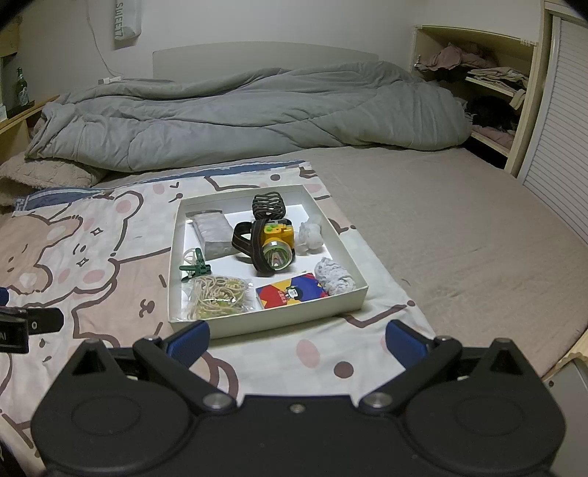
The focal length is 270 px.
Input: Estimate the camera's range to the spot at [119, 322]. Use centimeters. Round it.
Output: 34cm.
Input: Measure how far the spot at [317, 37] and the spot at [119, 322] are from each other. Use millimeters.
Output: 1416mm.
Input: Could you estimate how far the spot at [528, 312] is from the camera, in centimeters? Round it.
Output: 38cm.
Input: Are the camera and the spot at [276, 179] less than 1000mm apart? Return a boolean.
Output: True
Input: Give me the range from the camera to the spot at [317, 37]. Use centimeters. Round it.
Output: 104cm.
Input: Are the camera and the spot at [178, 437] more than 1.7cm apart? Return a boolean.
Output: True
